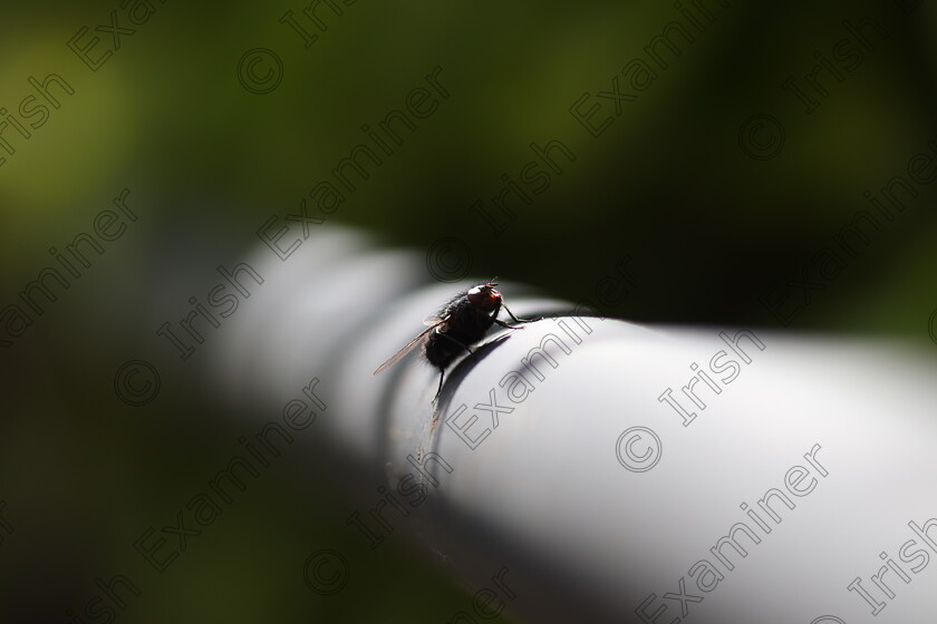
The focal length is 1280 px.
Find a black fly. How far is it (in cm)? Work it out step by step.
Pixel: (457, 328)
Edges: (374, 373), (500, 296)
Apparent size = sqrt((500 - 374)^2 + (373 - 296)^2) = 148 px
Physical size ≈ 1.1 cm
Depth = focal length * physical size / apparent size = 1280 * 1.1 / 148 = 9.5 cm
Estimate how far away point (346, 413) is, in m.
0.095
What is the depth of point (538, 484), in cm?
7.0
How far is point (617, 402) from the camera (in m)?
0.069
